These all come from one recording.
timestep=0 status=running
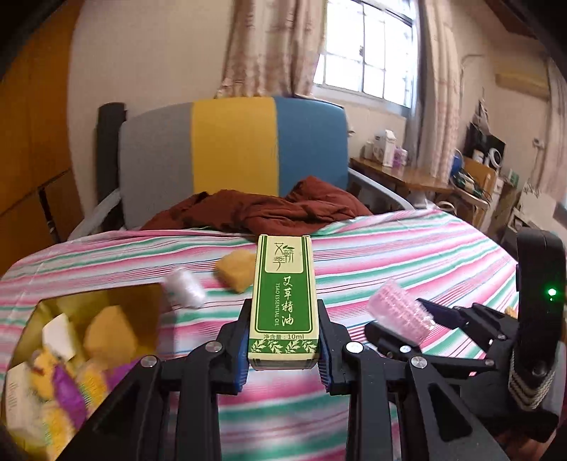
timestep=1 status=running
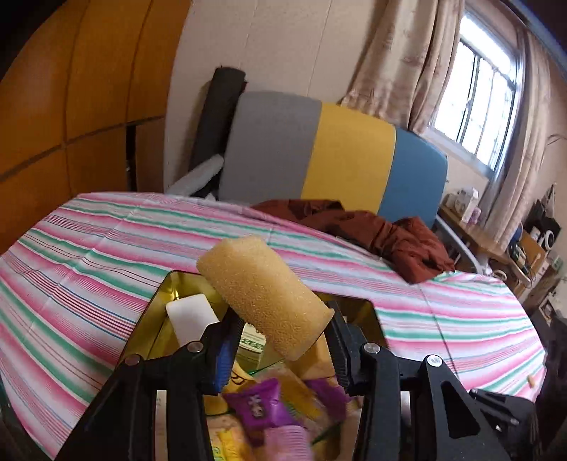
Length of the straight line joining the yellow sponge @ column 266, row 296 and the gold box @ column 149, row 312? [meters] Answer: 0.193
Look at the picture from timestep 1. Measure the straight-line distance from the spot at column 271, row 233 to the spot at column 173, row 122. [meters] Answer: 1.147
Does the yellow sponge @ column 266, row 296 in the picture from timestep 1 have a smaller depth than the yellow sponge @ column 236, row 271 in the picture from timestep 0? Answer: Yes
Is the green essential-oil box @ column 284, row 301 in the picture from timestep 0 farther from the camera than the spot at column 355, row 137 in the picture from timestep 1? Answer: No
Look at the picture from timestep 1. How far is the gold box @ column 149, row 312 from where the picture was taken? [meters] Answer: 0.207
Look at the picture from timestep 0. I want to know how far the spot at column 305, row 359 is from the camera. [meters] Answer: 0.084
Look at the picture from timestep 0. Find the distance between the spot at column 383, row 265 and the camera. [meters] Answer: 0.385
